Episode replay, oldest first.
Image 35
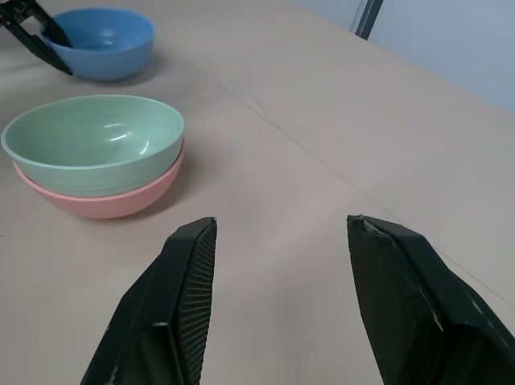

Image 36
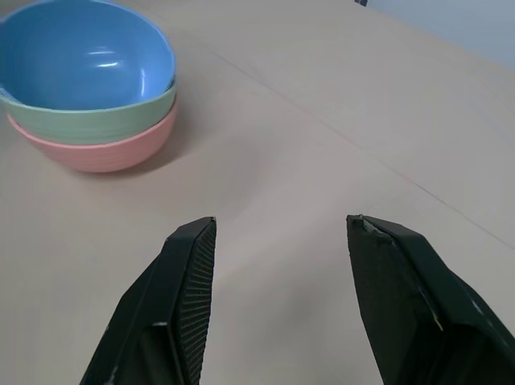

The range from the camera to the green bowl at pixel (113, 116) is 22 cm.
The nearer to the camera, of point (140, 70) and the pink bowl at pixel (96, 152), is the pink bowl at pixel (96, 152).
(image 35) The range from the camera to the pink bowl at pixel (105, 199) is 23 cm.
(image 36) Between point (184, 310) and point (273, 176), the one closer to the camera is point (184, 310).
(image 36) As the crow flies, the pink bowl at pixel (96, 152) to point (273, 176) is 15 cm.
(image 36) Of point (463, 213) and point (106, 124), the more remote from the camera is point (463, 213).
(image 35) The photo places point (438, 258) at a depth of 7 cm.
